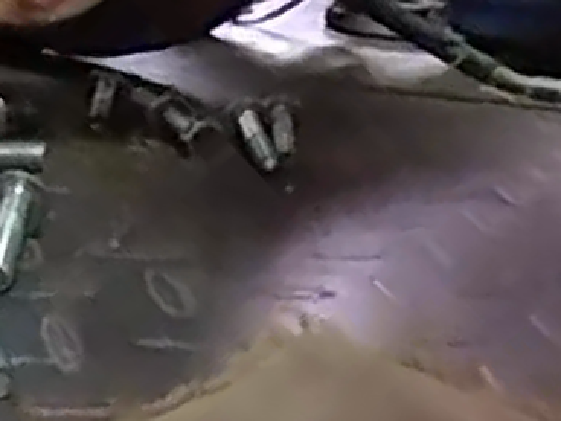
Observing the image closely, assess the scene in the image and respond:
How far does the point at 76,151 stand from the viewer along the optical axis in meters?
0.382

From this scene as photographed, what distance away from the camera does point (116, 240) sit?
0.946 feet

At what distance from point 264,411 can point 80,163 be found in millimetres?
212

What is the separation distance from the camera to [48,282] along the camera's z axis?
0.843ft

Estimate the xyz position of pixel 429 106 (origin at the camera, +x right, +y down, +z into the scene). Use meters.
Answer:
(0.066, -0.047, 0.535)

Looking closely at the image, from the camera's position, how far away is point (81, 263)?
271mm

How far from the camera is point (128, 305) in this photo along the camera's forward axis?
0.821 ft

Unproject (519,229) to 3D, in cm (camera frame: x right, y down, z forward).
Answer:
(6.9, 0.5, 35.2)

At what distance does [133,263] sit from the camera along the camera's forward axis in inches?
10.87

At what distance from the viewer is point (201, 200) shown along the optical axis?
342 millimetres

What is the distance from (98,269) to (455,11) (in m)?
0.528

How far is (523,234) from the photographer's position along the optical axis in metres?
0.348

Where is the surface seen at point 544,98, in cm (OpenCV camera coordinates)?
(12.1, -5.2, 55.5)

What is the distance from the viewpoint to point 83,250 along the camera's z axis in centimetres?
28.0
